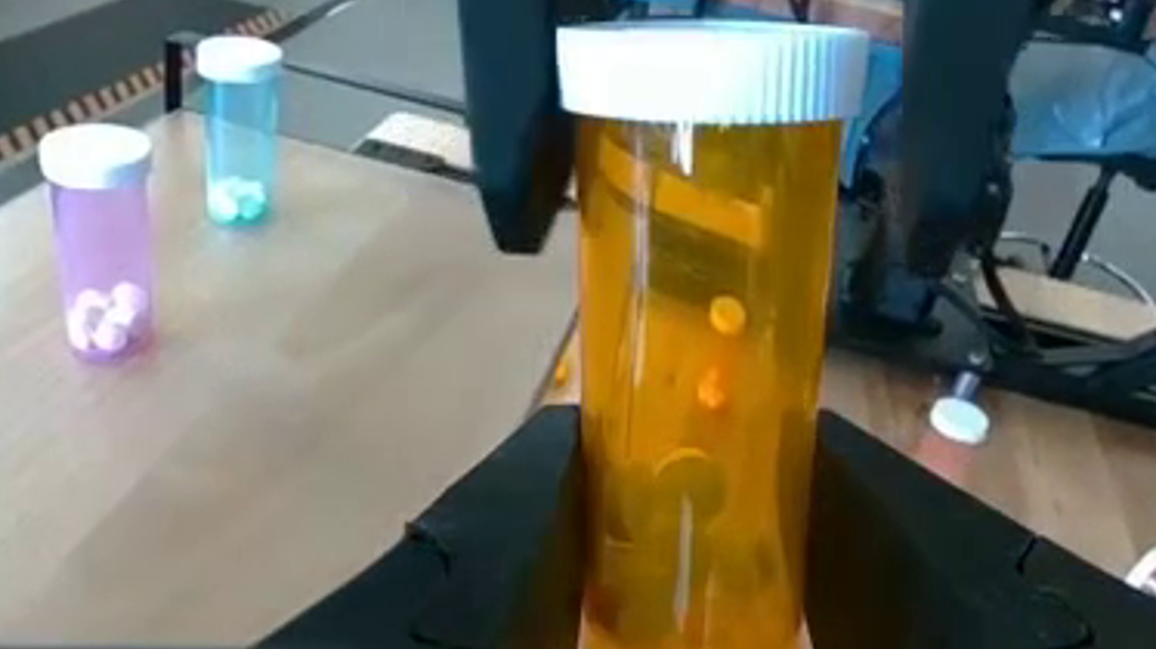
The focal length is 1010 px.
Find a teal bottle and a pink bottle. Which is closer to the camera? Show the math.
Teal bottle: pixel (239, 128), depth ≈ 33.8 cm
Pink bottle: pixel (97, 236), depth ≈ 26.3 cm
Compare the depths: 26.3 < 33.8
Closer to the camera: pink bottle
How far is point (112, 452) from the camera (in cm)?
24.9
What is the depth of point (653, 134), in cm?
8.3
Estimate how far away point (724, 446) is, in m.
0.088
